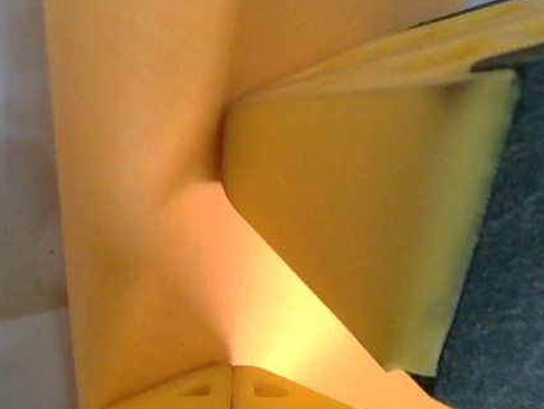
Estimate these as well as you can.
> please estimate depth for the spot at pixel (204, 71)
Looks like 6.8 cm.
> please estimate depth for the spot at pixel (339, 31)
Looks like 8.6 cm.
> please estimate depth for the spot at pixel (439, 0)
Looks like 10.4 cm.
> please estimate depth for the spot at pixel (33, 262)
Looks like 6.0 cm.
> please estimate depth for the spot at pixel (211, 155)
Looks like 7.4 cm.
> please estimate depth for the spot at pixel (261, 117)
Looks like 6.5 cm.
